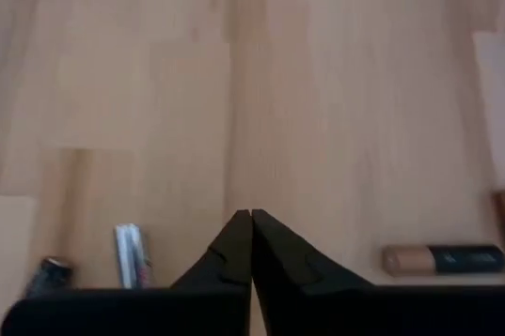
(1) Need the left-right offset of the black battery located at (51,279) wrt the fingertips. Measure in cm.
Solution: left 8.6
(2) What's the spacing between the jaw tips and the silvery battery located at (133,259)? Measure in cm.
Solution: 5.8
(3) What distance separates the black battery located at (51,279) from the camera? Measure in cm.
Solution: 13.2
